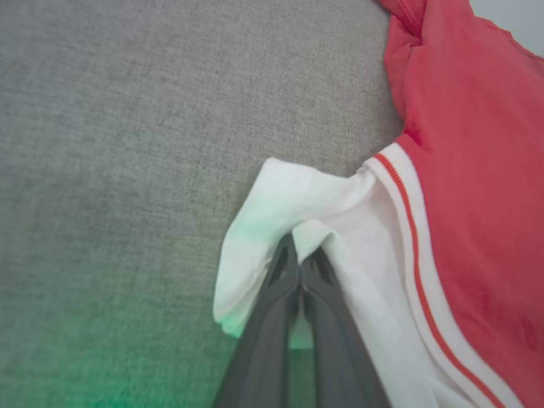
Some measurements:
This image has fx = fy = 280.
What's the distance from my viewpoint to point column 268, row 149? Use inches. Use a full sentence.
Point column 268, row 149 appears at a camera distance of 4.4 inches.
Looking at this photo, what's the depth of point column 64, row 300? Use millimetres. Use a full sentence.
From the viewpoint of this photo, point column 64, row 300 is 78 millimetres away.
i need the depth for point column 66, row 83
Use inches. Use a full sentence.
Seen from the camera, point column 66, row 83 lies at a depth of 3.9 inches.
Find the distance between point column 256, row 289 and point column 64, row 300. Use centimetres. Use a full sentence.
Point column 256, row 289 and point column 64, row 300 sit about 5.2 centimetres from each other.
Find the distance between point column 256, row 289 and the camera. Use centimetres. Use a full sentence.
Point column 256, row 289 appears at a camera distance of 8.8 centimetres.
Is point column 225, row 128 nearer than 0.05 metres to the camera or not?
No.
